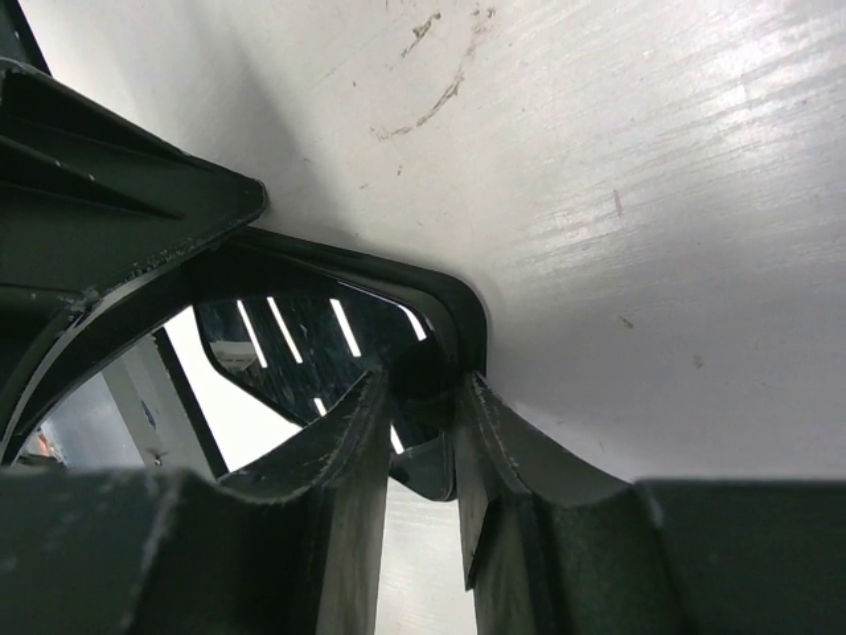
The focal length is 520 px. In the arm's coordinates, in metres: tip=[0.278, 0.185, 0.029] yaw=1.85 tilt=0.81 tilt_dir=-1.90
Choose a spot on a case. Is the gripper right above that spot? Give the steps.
Case: pixel (450, 306)
Going straight down, the gripper lands at: (420, 382)
Error right in the image ≈ 0.010 m
Error up in the image ≈ 0.027 m
Image right, in the arm's axes = (cos(yaw), sin(yaw)) = (cos(1.85), sin(1.85)) = (-0.276, 0.961)
Image up, in the arm's axes = (-sin(yaw), cos(yaw)) = (-0.961, -0.276)
Move = error right * image right + error up * image up = 0.010 * (-0.276, 0.961) + 0.027 * (-0.961, -0.276) = (-0.029, 0.002) m
Goal = tip + move = (0.278, 0.185) + (-0.029, 0.002) = (0.249, 0.187) m
Distance to move = sqrt((-0.029)^2 + 0.002^2) = 0.029 m
Lined up (within 0.02 m)? 0.029 >= 0.02, so no
